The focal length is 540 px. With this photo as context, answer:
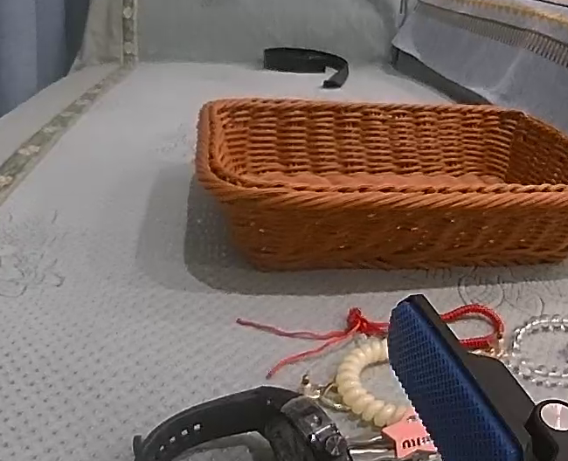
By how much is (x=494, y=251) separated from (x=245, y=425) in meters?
0.207

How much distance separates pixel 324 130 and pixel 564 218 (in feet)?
0.681

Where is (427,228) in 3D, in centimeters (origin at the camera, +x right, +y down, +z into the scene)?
(8.2, 0.0, 29.9)

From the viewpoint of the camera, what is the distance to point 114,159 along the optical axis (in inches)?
18.63

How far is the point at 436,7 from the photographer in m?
1.061

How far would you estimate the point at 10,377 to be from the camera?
0.694 feet

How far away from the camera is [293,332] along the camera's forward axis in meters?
0.264

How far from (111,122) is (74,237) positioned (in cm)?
29.5

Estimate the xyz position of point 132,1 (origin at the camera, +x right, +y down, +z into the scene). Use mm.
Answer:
(-340, -530, 1126)

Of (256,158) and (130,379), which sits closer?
(130,379)

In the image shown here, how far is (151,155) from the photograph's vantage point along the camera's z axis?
48.8cm

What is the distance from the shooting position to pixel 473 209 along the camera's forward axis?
275mm

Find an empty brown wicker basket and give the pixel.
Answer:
[404, 182]

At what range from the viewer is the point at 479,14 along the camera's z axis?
0.876 meters

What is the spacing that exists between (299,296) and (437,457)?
0.126 metres

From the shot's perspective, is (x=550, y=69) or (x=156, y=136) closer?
(x=156, y=136)

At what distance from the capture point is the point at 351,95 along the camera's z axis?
2.713ft
